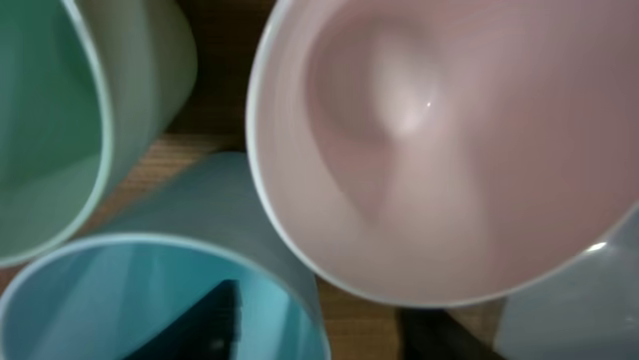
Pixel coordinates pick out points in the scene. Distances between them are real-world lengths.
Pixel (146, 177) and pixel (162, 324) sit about 6.5 centimeters from each other.
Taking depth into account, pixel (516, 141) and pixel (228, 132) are 10.8 centimeters apart.
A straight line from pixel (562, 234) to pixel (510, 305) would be 14.4 centimeters long.
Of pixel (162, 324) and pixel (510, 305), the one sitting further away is pixel (510, 305).
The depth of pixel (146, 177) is 14.7 centimeters.
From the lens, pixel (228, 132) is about 14.0 centimeters away.
